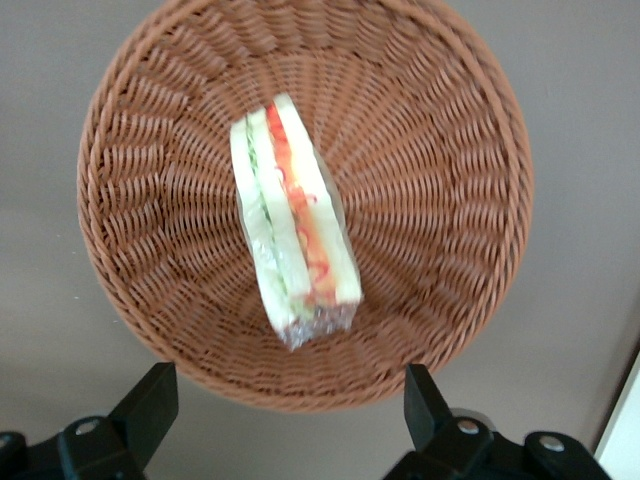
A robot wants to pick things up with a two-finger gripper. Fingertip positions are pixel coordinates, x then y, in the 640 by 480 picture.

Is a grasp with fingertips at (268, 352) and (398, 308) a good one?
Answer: No

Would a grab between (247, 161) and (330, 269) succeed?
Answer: No

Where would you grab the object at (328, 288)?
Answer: [[227, 237], [355, 196]]

